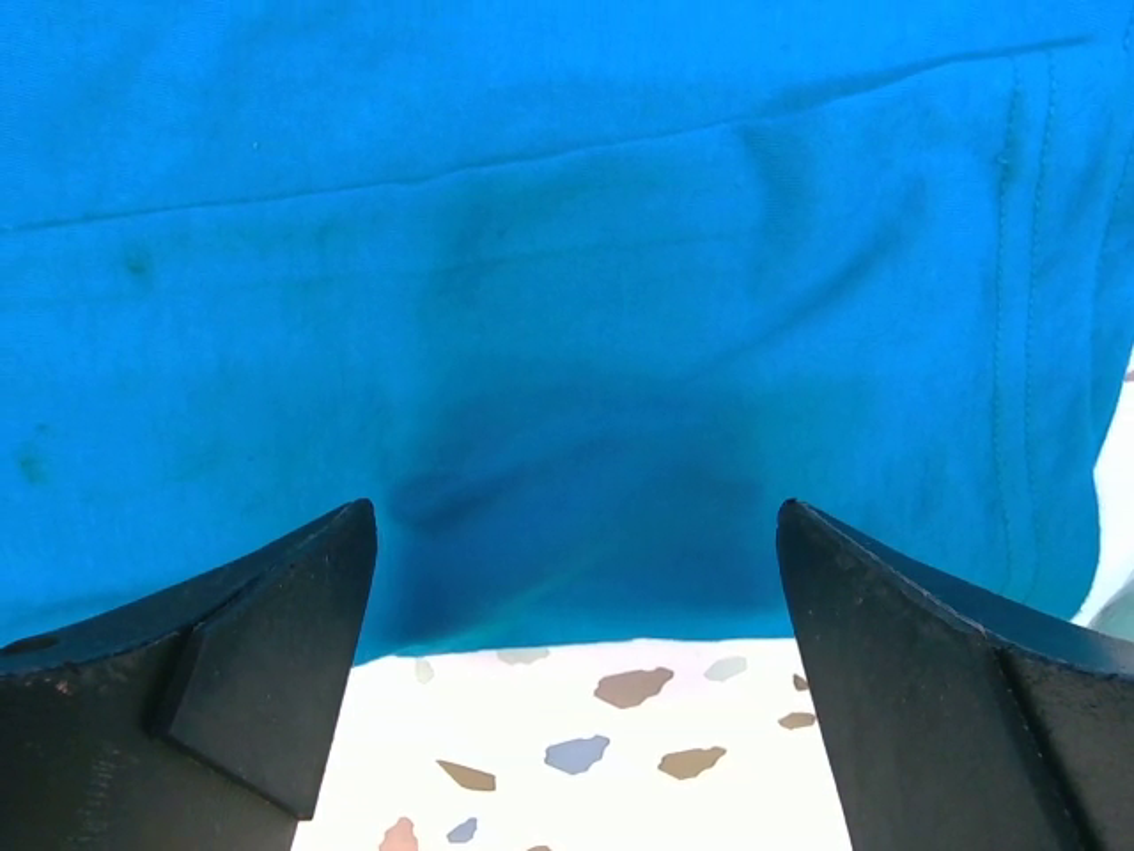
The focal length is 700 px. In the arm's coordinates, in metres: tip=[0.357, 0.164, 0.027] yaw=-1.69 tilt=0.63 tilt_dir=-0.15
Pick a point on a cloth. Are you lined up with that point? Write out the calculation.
Cloth: at (576, 282)
Going straight down, the gripper lands at: (573, 493)
Offset right in the image ≈ 0.001 m
Offset up in the image ≈ 0.049 m
Image right, in the arm's axes = (cos(yaw), sin(yaw)) = (cos(-1.69), sin(-1.69)) = (-0.119, -0.993)
Image up, in the arm's axes = (-sin(yaw), cos(yaw)) = (0.993, -0.119)
Move = offset right * image right + offset up * image up = 0.001 * (-0.119, -0.993) + 0.049 * (0.993, -0.119) = (0.049, -0.007) m
New position = tip + move = (0.357, 0.164) + (0.049, -0.007) = (0.406, 0.157) m
Length of the move = sqrt(0.049^2 + (-0.007)^2) = 0.049 m
Lined up (within 0.02 m)? 0.049 >= 0.02, so no
